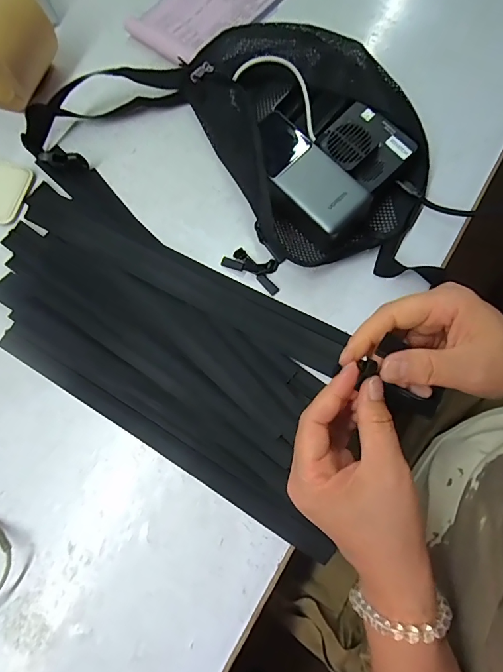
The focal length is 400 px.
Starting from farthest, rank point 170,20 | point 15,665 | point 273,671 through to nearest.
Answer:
1. point 273,671
2. point 170,20
3. point 15,665

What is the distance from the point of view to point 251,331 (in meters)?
0.37

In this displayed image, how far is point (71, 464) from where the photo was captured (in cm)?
34.9

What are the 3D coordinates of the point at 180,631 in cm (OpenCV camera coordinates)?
(-5.6, 23.1, 31.2)

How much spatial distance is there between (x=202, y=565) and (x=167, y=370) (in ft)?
0.53

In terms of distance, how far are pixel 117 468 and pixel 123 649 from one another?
0.444ft

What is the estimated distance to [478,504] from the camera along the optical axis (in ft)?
0.98

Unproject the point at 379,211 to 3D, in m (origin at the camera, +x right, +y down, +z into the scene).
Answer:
(0.128, -0.124, 0.398)

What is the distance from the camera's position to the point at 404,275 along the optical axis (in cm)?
37.3

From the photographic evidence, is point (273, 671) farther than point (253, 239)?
Yes

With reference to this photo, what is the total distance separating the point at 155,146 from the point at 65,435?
30.7 centimetres

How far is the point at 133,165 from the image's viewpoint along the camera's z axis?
424 mm

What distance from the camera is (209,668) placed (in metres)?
0.30

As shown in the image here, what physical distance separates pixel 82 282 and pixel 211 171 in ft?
0.56

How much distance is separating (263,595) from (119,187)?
0.40m

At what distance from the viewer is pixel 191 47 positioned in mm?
446

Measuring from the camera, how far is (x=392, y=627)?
0.23 m

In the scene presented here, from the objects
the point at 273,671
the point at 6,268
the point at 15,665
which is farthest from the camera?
the point at 273,671

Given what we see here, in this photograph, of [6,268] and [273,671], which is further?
[273,671]

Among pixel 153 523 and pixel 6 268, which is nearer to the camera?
pixel 153 523

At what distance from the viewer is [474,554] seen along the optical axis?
0.29 meters

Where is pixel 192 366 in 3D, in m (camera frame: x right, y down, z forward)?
(-0.053, 0.027, 0.355)

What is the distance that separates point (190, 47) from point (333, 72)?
16.9 cm
